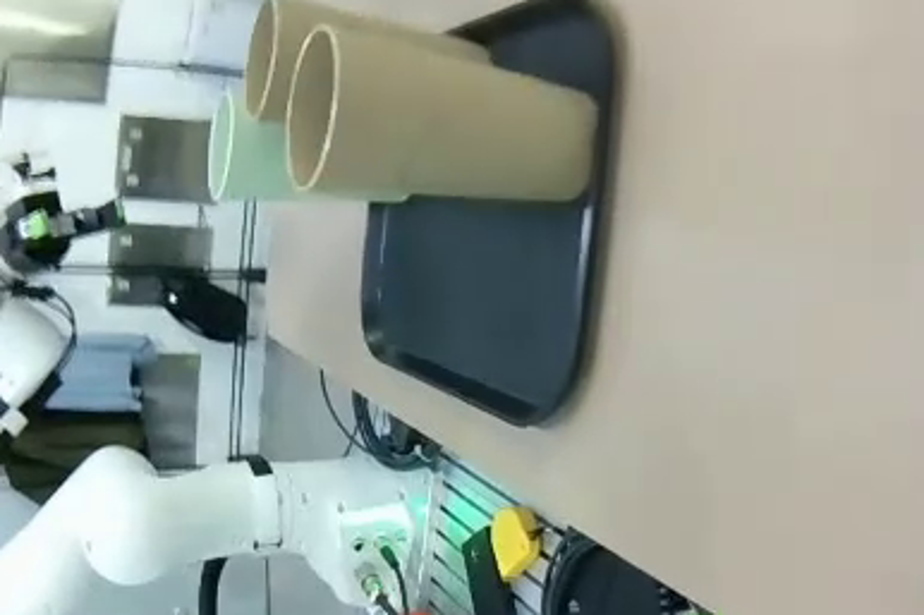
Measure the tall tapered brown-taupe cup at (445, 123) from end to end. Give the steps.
Real size ≈ 16.7 cm
Edges: (291, 105), (593, 141)
Apparent size = √((593 − 291)² + (141 − 105)²) = 304 px
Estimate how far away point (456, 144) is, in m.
0.422
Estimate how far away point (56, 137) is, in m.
3.835
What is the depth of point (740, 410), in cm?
36.8
